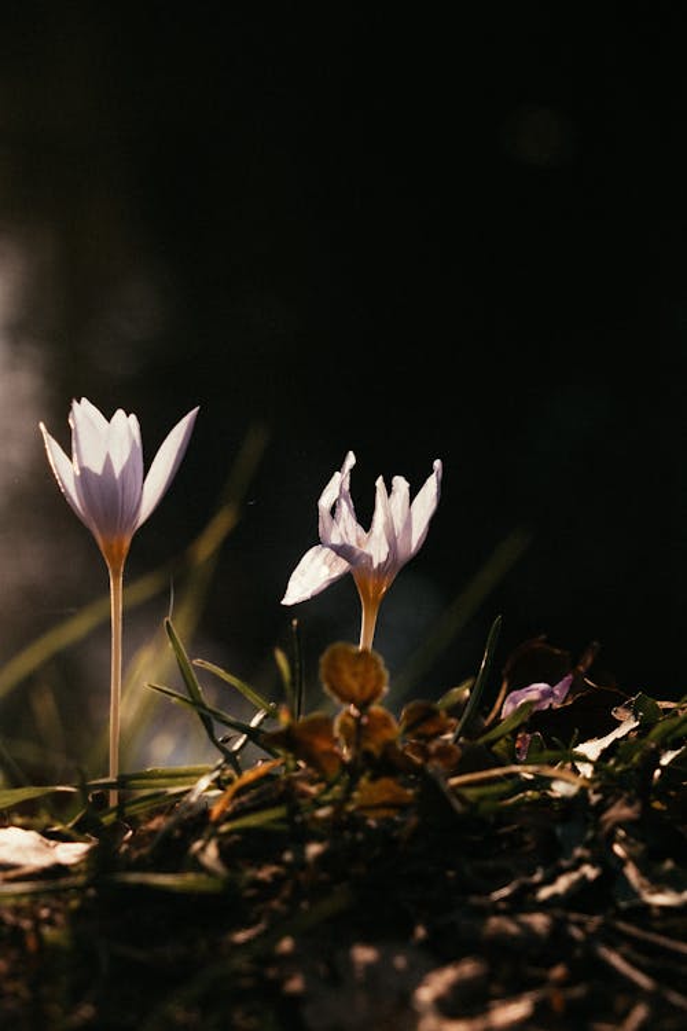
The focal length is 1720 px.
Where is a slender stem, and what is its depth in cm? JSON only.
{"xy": [116, 672], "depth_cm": 47.6}
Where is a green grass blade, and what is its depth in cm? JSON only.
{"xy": [480, 678], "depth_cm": 48.2}
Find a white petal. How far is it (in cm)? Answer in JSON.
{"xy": [127, 469], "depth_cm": 48.9}
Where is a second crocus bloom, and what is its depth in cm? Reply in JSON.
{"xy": [364, 545], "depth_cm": 50.4}
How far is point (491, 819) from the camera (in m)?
0.442
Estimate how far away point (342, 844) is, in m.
0.416
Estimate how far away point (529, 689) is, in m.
0.498
